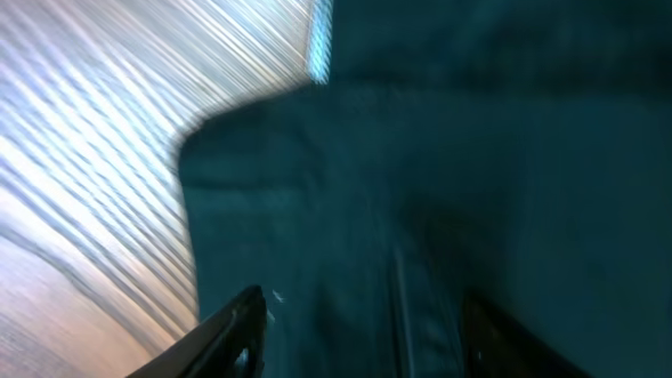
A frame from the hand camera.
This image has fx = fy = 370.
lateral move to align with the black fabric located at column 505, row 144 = right 7.0 centimetres
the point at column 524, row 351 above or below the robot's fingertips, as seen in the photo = below
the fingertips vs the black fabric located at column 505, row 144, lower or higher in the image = lower
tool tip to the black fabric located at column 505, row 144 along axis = 10.0 centimetres
